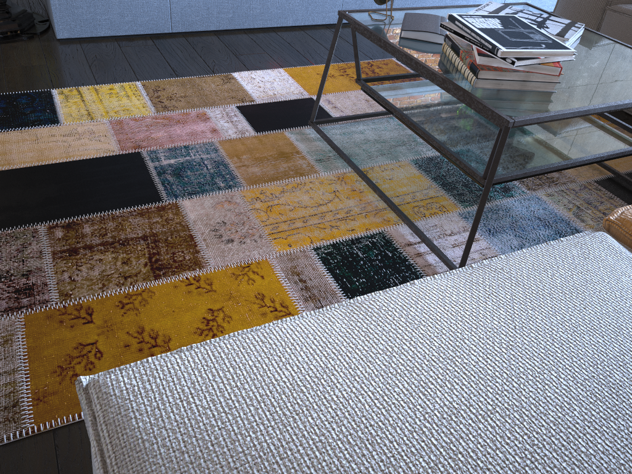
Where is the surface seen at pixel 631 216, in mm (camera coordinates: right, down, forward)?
(561, -43, 974)

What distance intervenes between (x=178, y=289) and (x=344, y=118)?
981 mm

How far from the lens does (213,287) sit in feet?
4.05

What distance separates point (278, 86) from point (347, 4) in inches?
37.4

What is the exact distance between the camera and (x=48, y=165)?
1.56 m

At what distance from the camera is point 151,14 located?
242 centimetres

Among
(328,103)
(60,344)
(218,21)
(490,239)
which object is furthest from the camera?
(218,21)

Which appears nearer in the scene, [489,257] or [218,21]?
[489,257]

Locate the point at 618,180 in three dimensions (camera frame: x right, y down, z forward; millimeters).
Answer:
(1000, -199, 1811)

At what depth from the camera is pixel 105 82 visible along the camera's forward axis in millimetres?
2053

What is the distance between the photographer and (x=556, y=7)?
98.0 inches

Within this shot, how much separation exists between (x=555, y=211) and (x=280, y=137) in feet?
2.92

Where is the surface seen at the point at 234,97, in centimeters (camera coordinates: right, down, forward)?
(-30, -53, 203)

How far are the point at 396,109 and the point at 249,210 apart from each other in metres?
0.52

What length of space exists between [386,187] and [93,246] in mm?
831

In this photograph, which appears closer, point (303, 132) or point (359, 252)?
point (359, 252)

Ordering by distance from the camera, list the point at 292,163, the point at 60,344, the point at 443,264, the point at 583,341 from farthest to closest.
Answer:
the point at 292,163, the point at 443,264, the point at 60,344, the point at 583,341

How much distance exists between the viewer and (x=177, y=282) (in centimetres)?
124

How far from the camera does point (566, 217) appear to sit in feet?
5.26

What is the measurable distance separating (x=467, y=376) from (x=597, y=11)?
227 centimetres

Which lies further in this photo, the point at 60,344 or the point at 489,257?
the point at 489,257

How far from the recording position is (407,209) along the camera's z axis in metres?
1.56

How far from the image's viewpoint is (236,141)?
1.78 m
